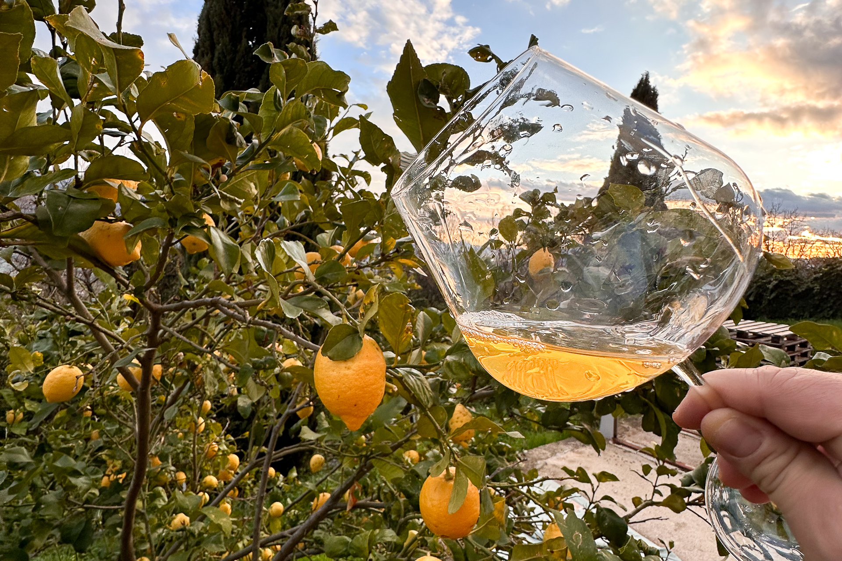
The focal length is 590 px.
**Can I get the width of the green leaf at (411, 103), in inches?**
1.8 inches

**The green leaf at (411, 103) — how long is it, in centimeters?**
9.9 centimeters

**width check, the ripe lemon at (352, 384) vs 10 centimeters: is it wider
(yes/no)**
no

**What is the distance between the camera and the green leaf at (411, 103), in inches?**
21.6 inches

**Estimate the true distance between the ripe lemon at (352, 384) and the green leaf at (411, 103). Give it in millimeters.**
265 millimeters

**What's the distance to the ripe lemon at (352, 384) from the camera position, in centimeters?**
53.8 centimeters

